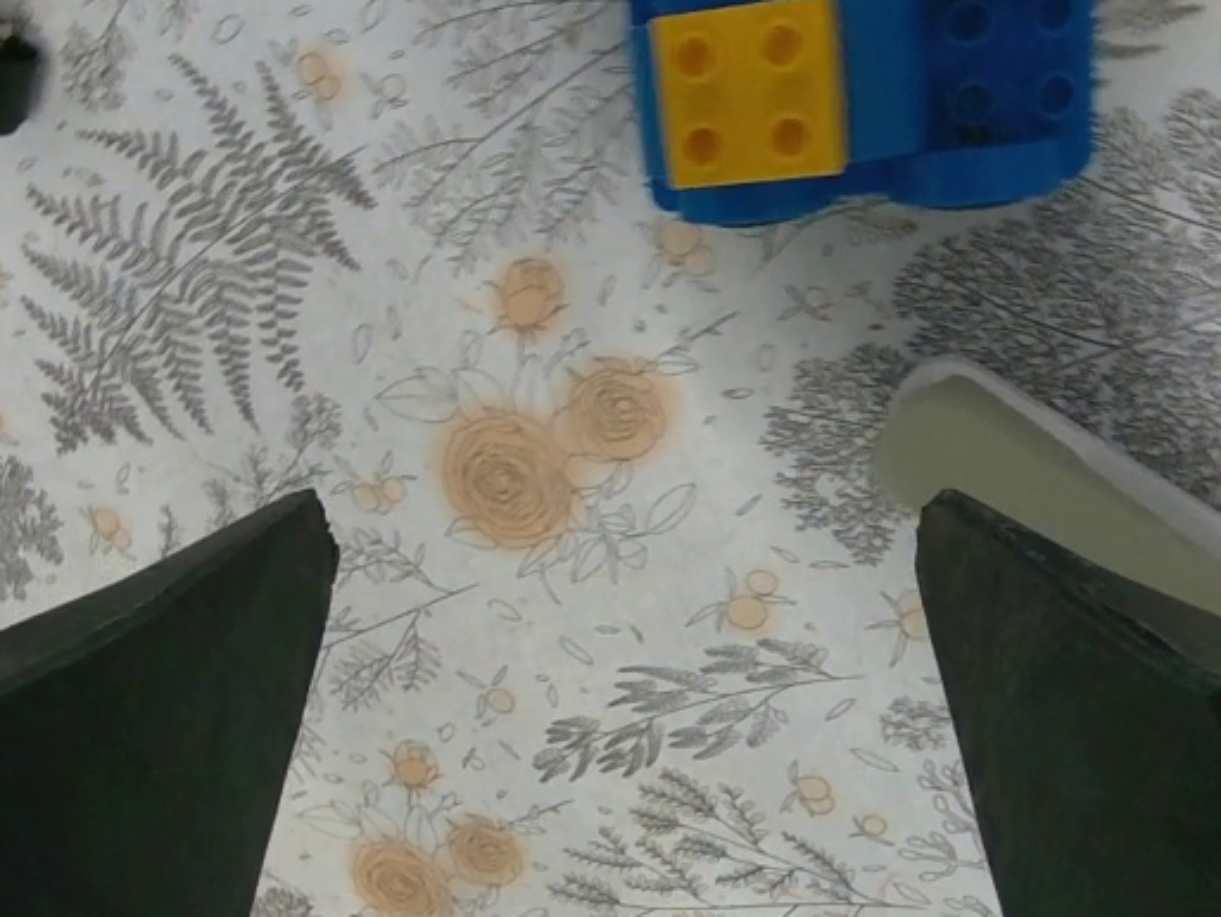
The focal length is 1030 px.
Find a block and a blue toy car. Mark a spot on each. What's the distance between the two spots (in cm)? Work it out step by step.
Block: at (747, 58), depth ≈ 18.6 cm
Blue toy car: at (872, 70), depth ≈ 20.2 cm
Gap across the image ≈ 2.7 cm
Depth gap = 20.2 - 18.6 = 1.6 cm
Distance = sqrt(gap across the image^2 + depth gap^2) = sqrt(2.7^2 + 1.6^2) = 3.1 cm
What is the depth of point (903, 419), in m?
0.22
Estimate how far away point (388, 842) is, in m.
0.36
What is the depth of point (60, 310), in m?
0.33
